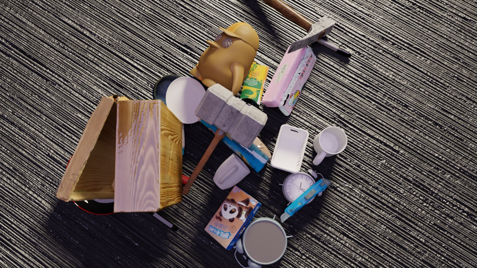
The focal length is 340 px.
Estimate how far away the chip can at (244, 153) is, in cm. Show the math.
Opposite edges: (200, 119), (258, 172)
Physical size across the view: about 22.1 cm
Apparent size = sqrt((258 - 200)^2 + (172 - 119)^2) = 79 px
Distance from the camera = focal length * physical size / apparent size = 340 * 22.1 / 79 = 95.1 cm
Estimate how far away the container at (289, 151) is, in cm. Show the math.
Opposite edges: (296, 127), (283, 170)
Physical size across the view: about 12.6 cm
Apparent size = sqrt((296 - 283)^2 + (170 - 127)^2) = 45 px
Distance from the camera = focal length * physical size / apparent size = 340 * 12.6 / 45 = 95.2 cm
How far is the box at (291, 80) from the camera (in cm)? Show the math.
Opposite edges: (309, 46), (279, 109)
Physical size across the view: about 20.1 cm
Apparent size = sqrt((309 - 279)^2 + (109 - 46)^2) = 70 px
Distance from the camera = focal length * physical size / apparent size = 340 * 20.1 / 70 = 97.6 cm
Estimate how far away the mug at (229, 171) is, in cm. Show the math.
Opposite edges: (216, 185), (242, 161)
Physical size across the view: about 9.7 cm
Apparent size = sqrt((242 - 216)^2 + (185 - 161)^2) = 35 px
Distance from the camera = focal length * physical size / apparent size = 340 * 9.7 / 35 = 94.2 cm
